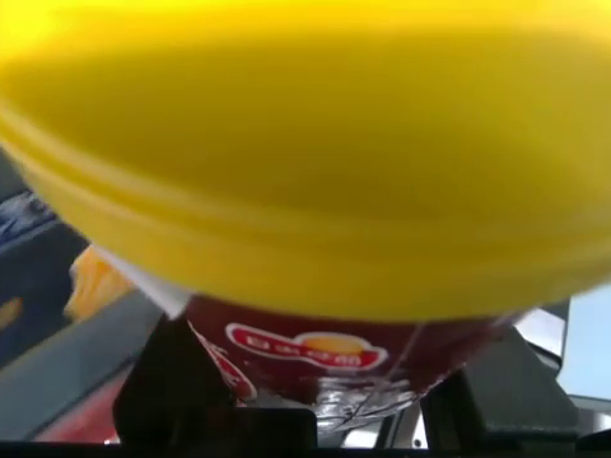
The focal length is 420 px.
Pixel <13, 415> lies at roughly 0.247 m from the camera.
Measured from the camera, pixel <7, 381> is 0.257 m away.
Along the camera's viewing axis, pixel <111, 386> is 0.270 m out.
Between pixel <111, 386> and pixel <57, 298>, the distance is 0.068 m.
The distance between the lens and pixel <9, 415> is 0.246 m.
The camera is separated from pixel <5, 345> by 0.241 m.
